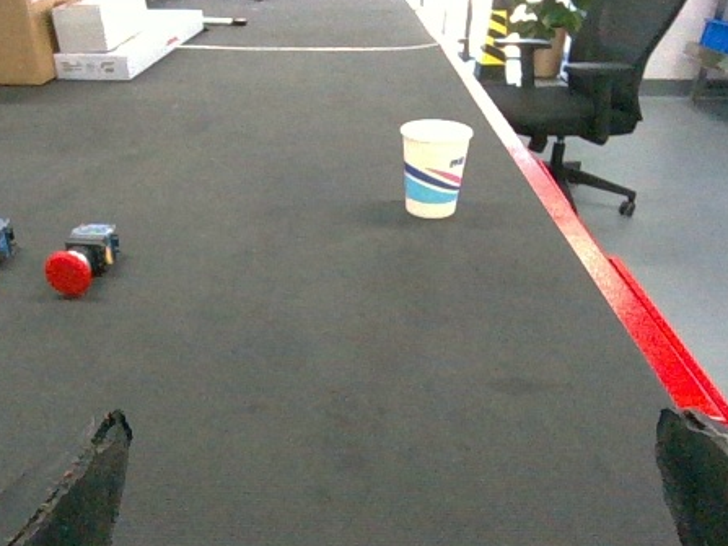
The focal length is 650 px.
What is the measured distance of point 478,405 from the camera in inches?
17.50

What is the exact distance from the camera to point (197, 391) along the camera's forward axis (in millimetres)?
444

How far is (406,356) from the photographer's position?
491mm

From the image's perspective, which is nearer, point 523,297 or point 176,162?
point 523,297

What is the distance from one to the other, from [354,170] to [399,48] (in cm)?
77.5

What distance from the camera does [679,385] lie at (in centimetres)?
47.0

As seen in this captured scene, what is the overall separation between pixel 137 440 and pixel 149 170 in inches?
19.41

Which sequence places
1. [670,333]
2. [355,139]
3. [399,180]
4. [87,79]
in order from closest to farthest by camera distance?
[670,333]
[399,180]
[355,139]
[87,79]

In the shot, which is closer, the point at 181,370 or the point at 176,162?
the point at 181,370

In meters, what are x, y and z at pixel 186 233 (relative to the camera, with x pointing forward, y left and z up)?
(0.654, 0.180, 0.039)

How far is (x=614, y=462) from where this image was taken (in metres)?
0.40

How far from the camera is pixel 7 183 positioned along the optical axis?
2.506 feet

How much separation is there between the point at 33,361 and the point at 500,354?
0.35m

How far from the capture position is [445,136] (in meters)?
0.67

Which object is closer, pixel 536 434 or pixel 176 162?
pixel 536 434

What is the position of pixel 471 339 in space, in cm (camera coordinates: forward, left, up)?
(51.2, -8.3, -5.2)

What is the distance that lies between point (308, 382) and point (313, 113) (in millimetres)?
663

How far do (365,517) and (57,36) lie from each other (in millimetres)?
1120

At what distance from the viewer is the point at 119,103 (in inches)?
41.95

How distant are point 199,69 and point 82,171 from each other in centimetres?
54.4

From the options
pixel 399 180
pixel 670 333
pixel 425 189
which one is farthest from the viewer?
pixel 399 180

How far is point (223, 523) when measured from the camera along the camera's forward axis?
351mm

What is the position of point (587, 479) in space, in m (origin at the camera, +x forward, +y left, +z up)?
(0.390, -0.131, -0.123)
